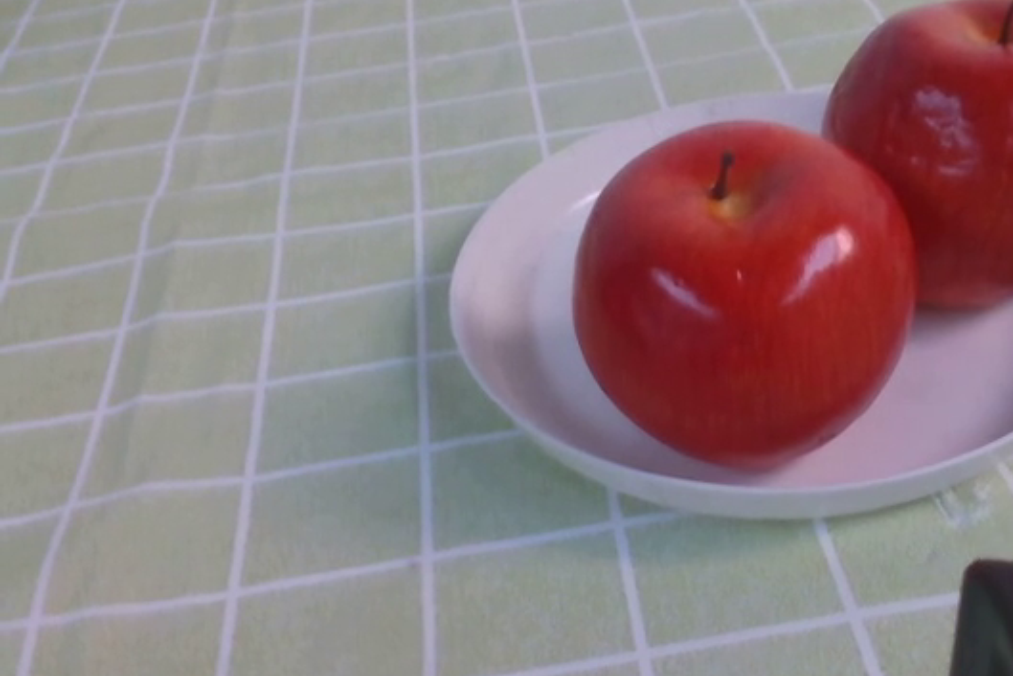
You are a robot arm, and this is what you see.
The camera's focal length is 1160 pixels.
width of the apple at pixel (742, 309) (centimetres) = 8
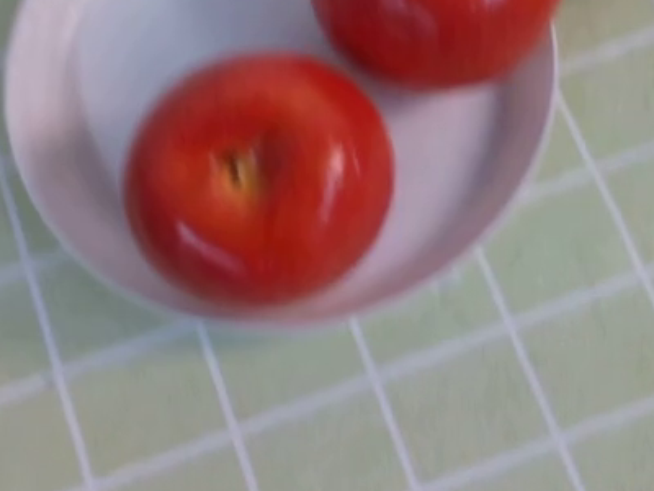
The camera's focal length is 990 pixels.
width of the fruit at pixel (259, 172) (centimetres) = 8
